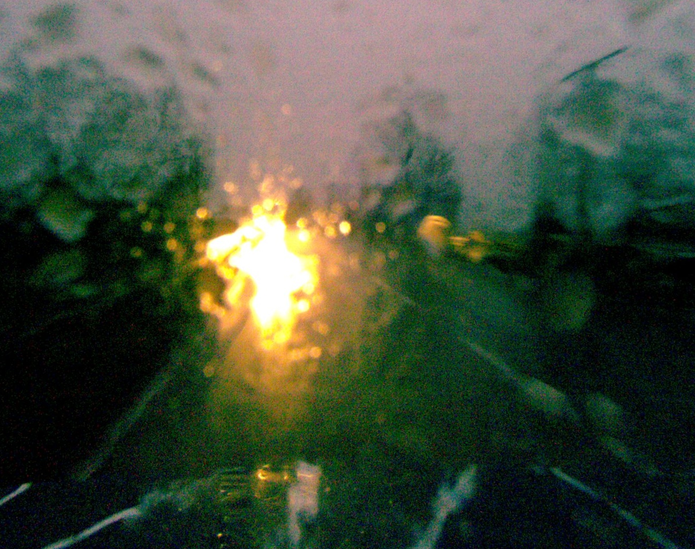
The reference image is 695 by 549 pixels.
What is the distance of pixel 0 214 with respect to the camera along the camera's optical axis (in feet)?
87.3

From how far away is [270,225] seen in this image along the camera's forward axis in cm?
3324

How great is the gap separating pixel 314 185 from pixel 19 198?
5082cm

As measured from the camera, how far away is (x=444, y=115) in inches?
2483

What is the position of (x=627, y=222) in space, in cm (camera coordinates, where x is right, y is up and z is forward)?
(2066, 395, 3735)

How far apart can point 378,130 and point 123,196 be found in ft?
142

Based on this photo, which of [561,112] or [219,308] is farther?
[561,112]

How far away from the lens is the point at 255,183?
10.2 feet

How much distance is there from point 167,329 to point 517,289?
7240 mm

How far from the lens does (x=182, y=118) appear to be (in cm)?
2647

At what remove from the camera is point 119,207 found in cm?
2861

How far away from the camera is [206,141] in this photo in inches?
1069

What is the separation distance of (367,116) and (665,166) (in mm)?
37229

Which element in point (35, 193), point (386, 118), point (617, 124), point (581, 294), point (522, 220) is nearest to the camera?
point (581, 294)

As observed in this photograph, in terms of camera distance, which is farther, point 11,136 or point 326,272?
point 11,136

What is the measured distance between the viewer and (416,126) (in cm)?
5941

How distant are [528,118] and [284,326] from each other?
16475mm

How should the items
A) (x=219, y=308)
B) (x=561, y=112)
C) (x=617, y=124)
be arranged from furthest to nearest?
(x=617, y=124) > (x=561, y=112) > (x=219, y=308)

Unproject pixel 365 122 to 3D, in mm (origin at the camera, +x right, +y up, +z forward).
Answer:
(2137, 20984, 64740)

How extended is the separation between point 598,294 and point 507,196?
10.7 metres

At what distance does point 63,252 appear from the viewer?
2077cm

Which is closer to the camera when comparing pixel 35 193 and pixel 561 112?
pixel 561 112

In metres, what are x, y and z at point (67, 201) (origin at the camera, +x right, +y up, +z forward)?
(-17.00, 4.31, 27.33)
